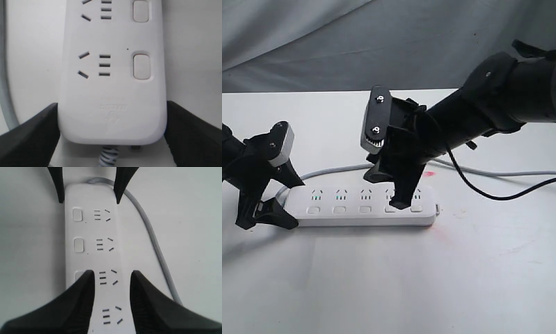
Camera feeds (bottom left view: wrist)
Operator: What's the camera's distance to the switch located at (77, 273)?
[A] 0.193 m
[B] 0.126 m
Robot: A
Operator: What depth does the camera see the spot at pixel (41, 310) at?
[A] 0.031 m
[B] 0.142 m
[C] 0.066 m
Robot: C
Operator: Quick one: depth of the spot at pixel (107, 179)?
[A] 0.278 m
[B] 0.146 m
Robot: A
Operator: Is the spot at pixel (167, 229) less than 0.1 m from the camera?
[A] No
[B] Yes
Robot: A
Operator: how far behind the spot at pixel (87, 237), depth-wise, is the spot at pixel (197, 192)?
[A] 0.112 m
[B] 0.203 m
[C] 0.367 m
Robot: A
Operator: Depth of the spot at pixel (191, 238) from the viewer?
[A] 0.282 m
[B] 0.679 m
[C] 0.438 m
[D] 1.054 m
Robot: A
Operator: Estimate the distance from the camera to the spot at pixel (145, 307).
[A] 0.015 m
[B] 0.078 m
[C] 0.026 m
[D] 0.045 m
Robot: B
